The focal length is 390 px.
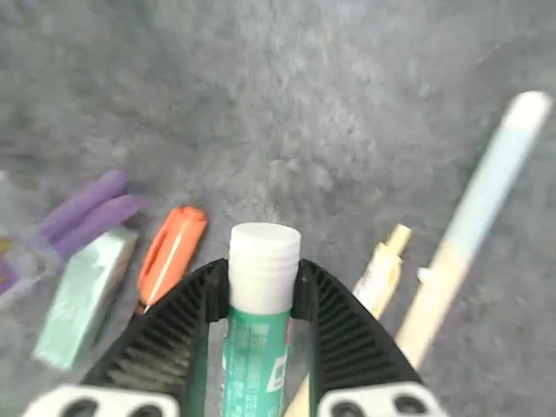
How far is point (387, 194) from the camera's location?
0.516 feet

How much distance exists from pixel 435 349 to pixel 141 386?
0.13m

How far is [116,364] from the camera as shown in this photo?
82 mm

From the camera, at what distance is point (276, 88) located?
5.88 inches

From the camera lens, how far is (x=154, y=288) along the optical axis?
0.15 meters

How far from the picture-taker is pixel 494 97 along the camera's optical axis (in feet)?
0.49

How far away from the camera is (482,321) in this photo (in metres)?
0.17

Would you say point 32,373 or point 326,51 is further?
point 32,373

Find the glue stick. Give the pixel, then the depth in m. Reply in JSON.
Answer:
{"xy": [258, 356], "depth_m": 0.116}

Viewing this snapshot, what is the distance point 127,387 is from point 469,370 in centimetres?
15.0

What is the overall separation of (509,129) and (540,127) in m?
0.02

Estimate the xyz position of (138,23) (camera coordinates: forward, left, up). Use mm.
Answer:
(145, 54, 69)

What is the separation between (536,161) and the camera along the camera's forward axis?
0.15 metres

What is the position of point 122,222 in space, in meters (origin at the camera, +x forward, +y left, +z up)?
(0.159, 0.066, -0.006)

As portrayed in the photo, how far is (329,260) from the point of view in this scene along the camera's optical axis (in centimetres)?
16.2

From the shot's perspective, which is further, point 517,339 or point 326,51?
point 517,339
